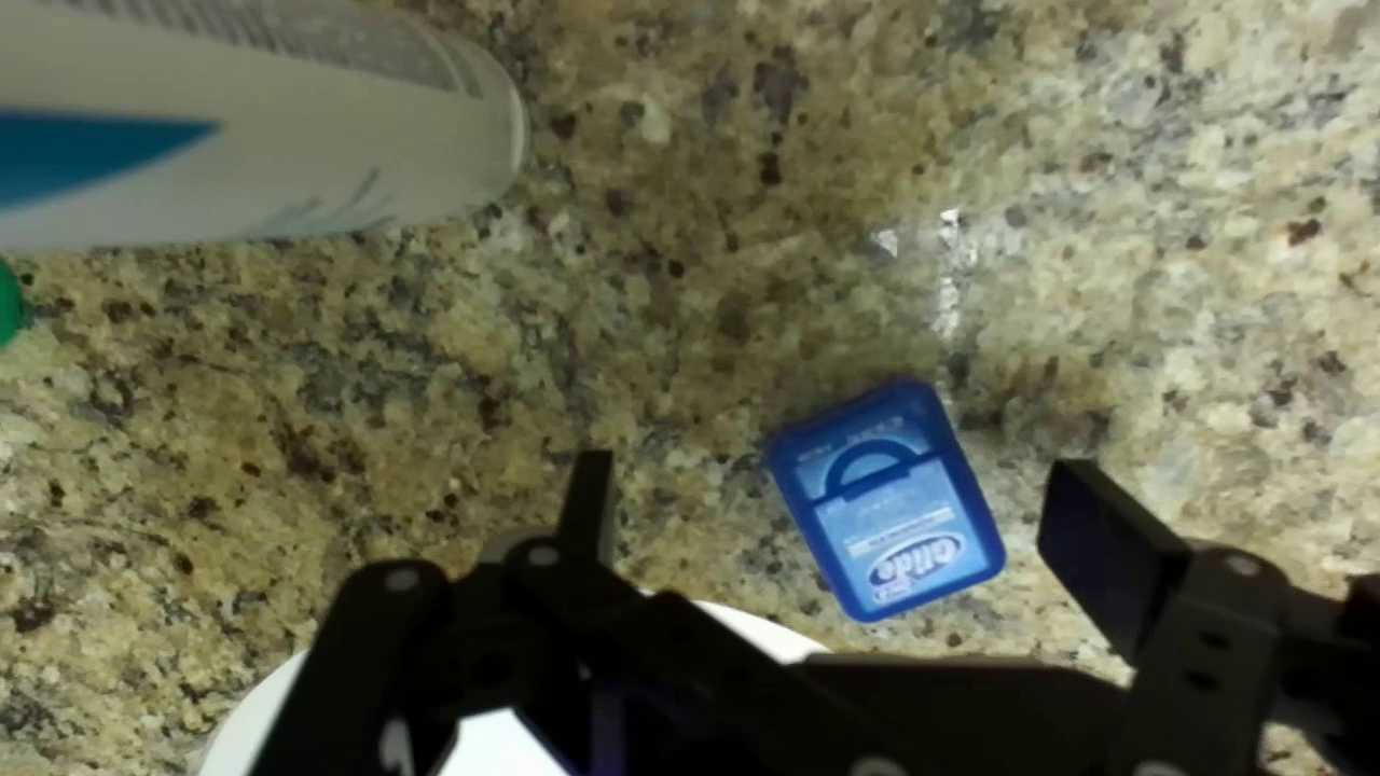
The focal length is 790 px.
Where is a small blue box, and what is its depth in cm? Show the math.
Pixel: (889, 507)
Opposite edges: (839, 404), (931, 602)
Span in pixels = sqrt((931 - 839)^2 + (602 - 404)^2) = 218 px
Real span ≈ 5.1 cm
Depth = focal length * real span / span in pixels = 790 * 5.1 / 218 = 18.5 cm
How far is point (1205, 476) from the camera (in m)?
0.18
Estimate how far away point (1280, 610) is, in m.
0.11
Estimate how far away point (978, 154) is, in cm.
16.8
